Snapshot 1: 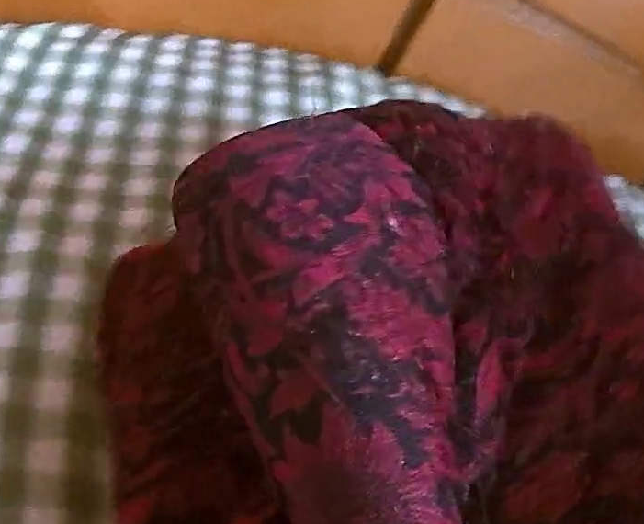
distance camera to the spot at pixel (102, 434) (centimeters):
21.3
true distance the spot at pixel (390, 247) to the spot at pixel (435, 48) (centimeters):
43.0
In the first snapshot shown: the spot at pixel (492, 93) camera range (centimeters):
53.7
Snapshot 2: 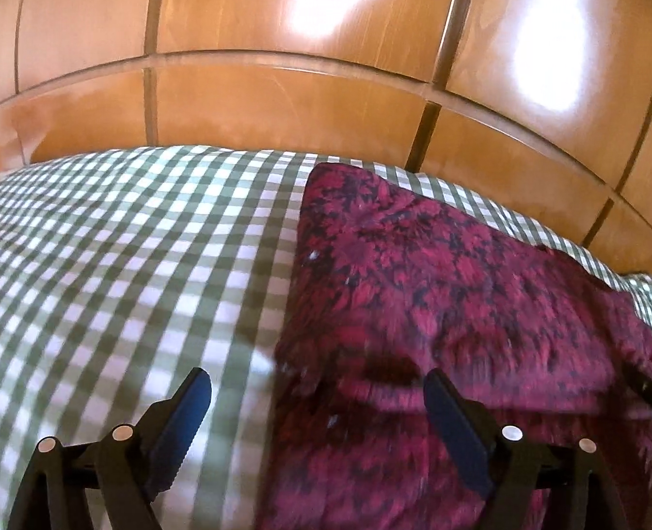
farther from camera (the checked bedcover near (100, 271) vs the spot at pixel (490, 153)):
spot at pixel (490, 153)
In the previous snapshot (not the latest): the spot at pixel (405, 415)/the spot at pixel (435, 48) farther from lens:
spot at pixel (435, 48)
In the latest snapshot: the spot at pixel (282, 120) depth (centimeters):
34.9
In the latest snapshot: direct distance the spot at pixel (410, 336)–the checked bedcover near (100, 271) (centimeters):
22.4
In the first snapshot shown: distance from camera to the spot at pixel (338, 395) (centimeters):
10.0
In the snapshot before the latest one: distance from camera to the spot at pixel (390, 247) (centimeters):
12.7
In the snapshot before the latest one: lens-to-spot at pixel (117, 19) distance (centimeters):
44.1
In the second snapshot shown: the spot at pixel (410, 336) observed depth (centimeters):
13.4
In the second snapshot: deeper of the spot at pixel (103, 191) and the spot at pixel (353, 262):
spot at pixel (103, 191)
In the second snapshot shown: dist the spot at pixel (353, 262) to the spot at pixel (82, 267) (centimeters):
21.4
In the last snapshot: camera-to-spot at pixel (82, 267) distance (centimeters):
18.5
